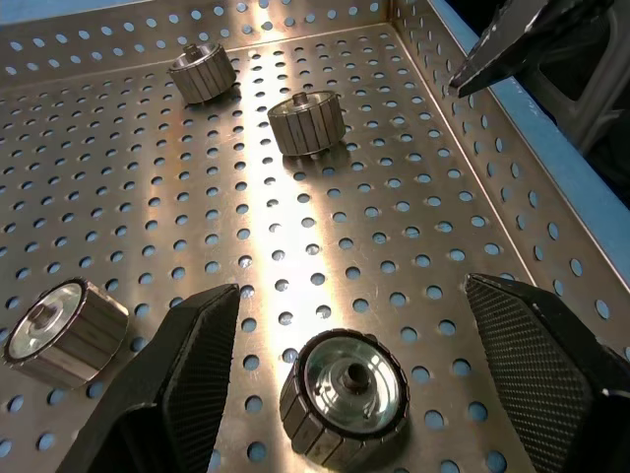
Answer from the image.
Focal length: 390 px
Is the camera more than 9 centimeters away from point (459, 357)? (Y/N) Y
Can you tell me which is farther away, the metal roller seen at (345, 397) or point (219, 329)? The metal roller seen at (345, 397)
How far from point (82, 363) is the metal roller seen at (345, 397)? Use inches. 3.9 inches
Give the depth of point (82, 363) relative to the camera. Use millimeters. 143 millimeters
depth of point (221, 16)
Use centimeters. 28.1 centimeters
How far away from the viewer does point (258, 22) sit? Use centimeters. 28.7 centimeters
